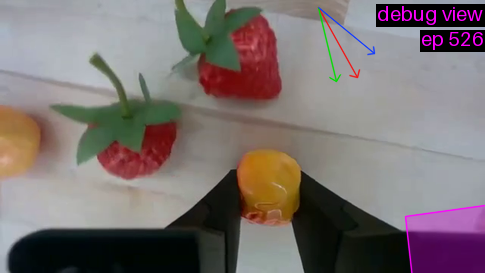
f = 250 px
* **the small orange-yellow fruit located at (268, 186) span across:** 0.8 inches.
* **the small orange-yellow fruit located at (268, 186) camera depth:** 3.4 inches.
